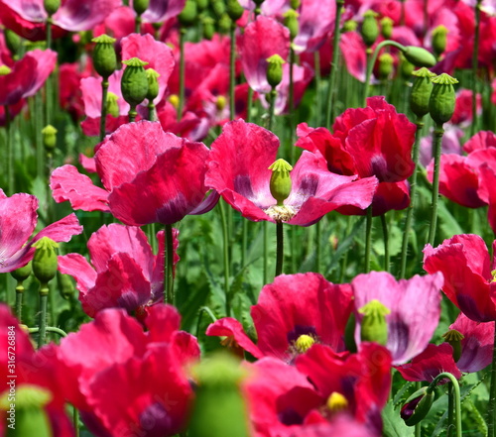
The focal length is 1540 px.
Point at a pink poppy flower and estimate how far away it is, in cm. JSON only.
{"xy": [255, 175], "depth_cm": 102.0}
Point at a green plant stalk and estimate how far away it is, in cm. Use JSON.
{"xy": [412, 196], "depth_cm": 113.1}
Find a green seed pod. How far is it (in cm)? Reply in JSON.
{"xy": [442, 98], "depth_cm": 105.3}
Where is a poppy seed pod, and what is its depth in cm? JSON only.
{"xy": [104, 55], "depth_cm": 119.0}
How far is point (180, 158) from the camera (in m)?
0.954
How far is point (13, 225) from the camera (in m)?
1.018
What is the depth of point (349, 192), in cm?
97.7
